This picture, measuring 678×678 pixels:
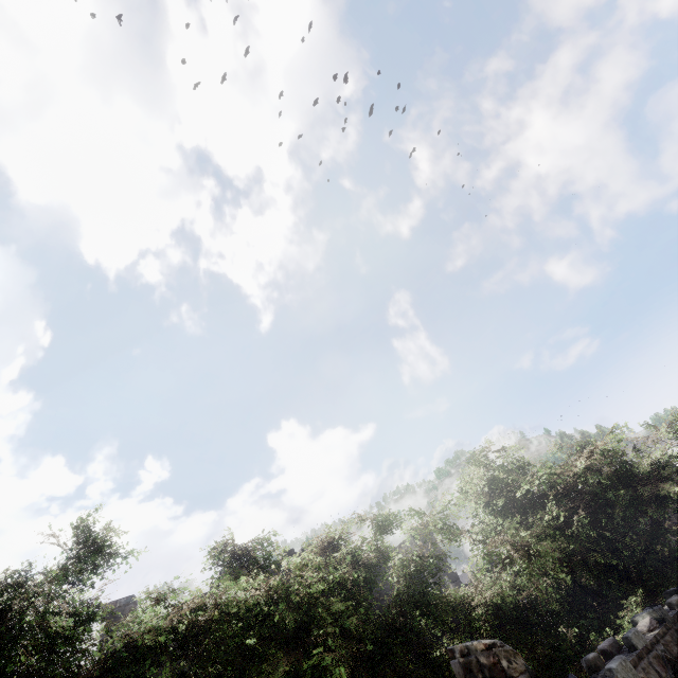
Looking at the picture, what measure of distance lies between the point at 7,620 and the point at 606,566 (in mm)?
19633

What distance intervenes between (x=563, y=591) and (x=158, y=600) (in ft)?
45.7

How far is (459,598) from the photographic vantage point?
42.7 feet

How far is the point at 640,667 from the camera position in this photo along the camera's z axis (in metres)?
7.01

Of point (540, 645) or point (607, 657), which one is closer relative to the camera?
point (607, 657)

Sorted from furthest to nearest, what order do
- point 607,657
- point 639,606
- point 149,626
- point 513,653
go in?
point 639,606, point 607,657, point 149,626, point 513,653

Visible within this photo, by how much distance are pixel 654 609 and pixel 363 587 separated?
306 inches

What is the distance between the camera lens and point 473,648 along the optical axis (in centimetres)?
595

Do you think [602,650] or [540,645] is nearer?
[602,650]

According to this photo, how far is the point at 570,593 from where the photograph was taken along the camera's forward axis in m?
13.0

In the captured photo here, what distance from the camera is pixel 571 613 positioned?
40.8ft

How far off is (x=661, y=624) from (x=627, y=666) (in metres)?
2.70

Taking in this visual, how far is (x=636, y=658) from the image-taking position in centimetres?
713

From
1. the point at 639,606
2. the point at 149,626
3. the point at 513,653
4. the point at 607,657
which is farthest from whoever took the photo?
the point at 639,606

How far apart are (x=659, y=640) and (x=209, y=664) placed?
33.0 feet

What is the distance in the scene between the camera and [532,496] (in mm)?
15703

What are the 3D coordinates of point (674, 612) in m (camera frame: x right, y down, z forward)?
(8.75, 7.14, 8.84)

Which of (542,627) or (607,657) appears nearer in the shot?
(607,657)

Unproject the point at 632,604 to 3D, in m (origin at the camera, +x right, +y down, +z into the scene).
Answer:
(9.32, 8.42, 10.75)

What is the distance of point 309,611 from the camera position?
307 inches

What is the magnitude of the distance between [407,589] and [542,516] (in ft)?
22.2

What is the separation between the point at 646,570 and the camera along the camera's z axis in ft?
39.5

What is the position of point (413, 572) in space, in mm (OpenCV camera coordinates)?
(2093, 6546, 9500)
